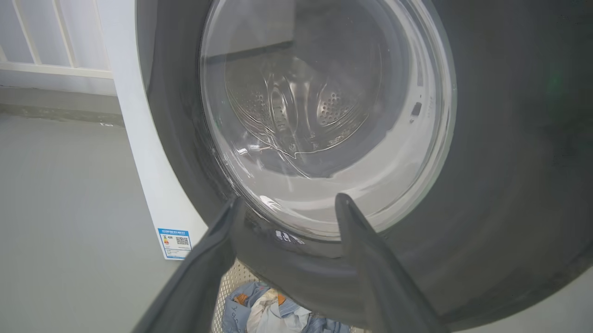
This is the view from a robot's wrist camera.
[request] what is distance of the spot at (122, 156) to the camera
A. 35.9 in
B. 61.2 in
C. 104.5 in
D. 178.3 in
[reply] A. 35.9 in
[request] Who's farther from the camera here, the spot at (87, 89) or the spot at (116, 153)?
A. the spot at (87, 89)
B. the spot at (116, 153)
[reply] A. the spot at (87, 89)
[request] The spot at (58, 60) — depth?
A. 76.4 in
B. 38.9 in
[reply] B. 38.9 in
[request] Is the spot at (38, 156) or the spot at (288, 317) the nearer one?
A. the spot at (288, 317)
B. the spot at (38, 156)
[reply] A. the spot at (288, 317)
[request] Estimate depth: the spot at (153, 133).
A. 7.9 in
B. 14.7 in
[reply] B. 14.7 in
